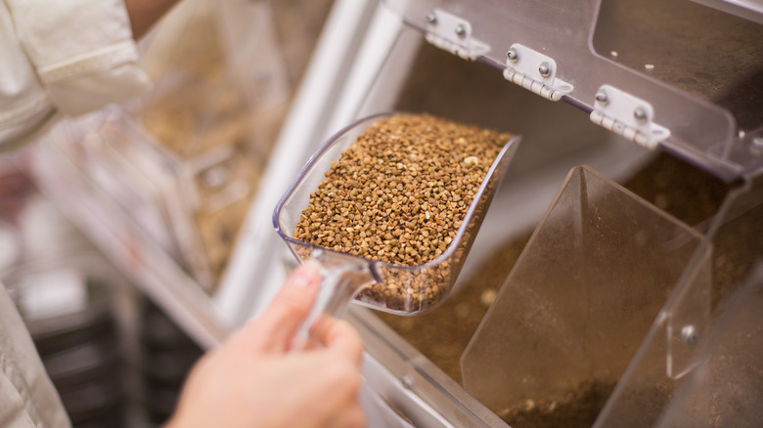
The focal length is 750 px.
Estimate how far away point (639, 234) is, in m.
0.457
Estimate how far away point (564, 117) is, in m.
0.660
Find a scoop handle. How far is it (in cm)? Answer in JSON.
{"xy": [335, 286], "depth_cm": 41.1}
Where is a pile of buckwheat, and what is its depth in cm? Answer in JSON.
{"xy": [400, 192], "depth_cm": 48.1}
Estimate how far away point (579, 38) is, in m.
0.459
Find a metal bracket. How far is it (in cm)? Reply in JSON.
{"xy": [627, 116], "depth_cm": 43.0}
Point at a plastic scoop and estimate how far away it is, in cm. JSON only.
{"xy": [375, 272], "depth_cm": 43.1}
